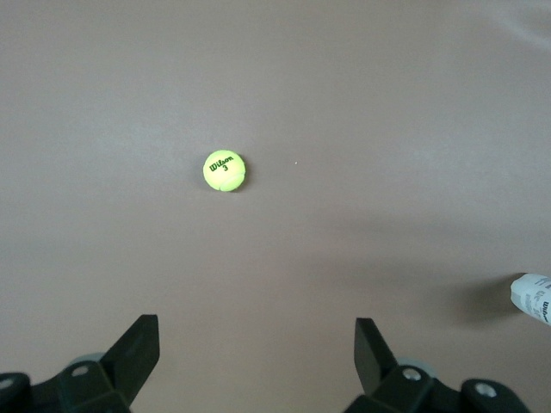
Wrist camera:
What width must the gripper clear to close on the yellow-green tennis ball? 67 mm
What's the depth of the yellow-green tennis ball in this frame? 530 mm
